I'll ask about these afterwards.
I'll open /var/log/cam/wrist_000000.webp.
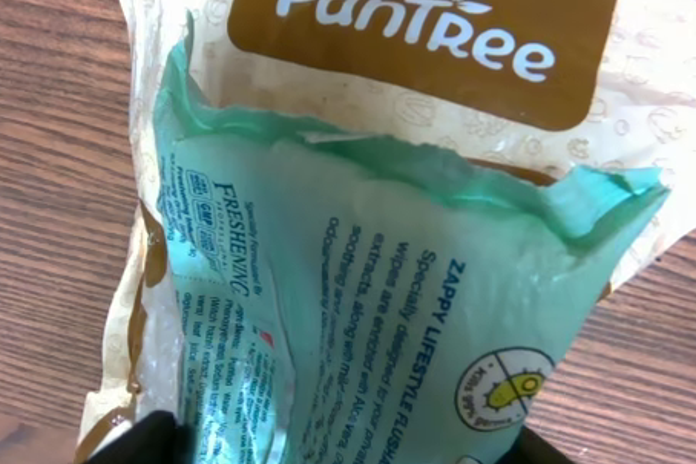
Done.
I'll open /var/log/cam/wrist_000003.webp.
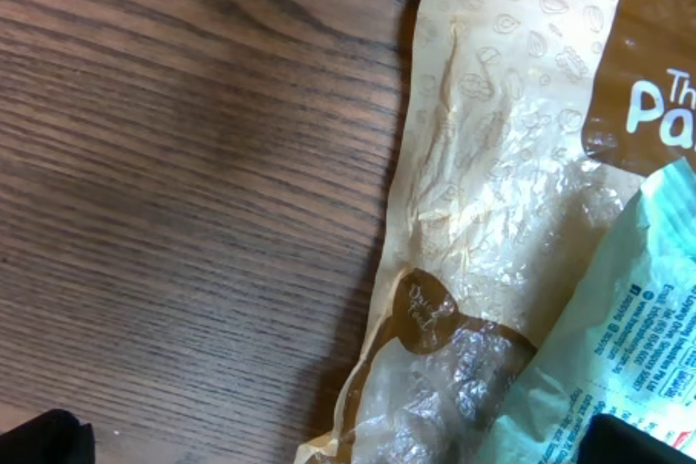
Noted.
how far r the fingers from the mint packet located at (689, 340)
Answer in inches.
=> 2.8 inches
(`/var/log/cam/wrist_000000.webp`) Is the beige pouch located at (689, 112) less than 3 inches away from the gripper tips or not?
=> No
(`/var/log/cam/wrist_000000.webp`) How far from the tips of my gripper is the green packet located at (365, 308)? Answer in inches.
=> 1.5 inches
